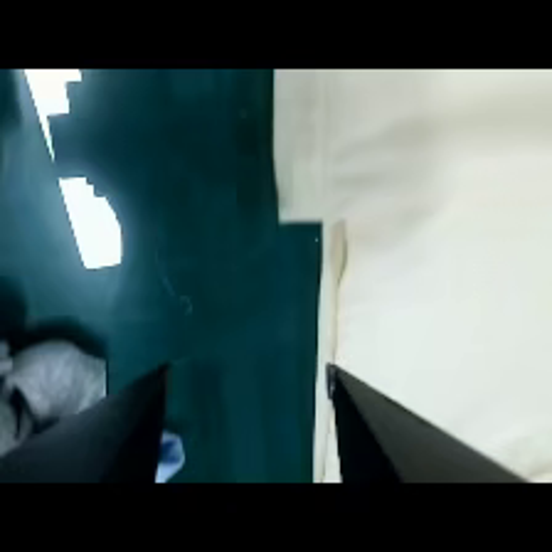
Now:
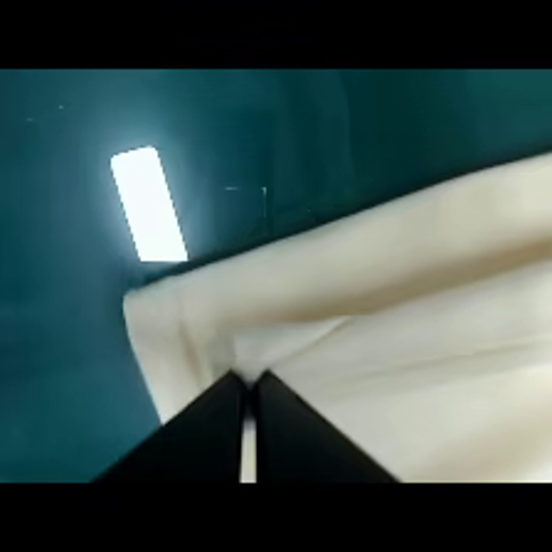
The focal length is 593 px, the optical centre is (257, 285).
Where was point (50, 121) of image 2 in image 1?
out of view
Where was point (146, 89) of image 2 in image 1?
out of view
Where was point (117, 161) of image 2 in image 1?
out of view
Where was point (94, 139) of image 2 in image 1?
out of view
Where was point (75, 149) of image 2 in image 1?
out of view
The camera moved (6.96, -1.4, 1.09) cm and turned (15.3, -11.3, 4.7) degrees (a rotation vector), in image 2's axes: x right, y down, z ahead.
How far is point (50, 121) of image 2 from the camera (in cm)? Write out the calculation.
Same point in image 1: out of view, so can't triangulate
Depth by eye ≈ 20.3 cm
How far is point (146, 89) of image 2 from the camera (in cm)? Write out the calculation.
Same point in image 1: out of view, so can't triangulate
Depth by eye ≈ 20.0 cm
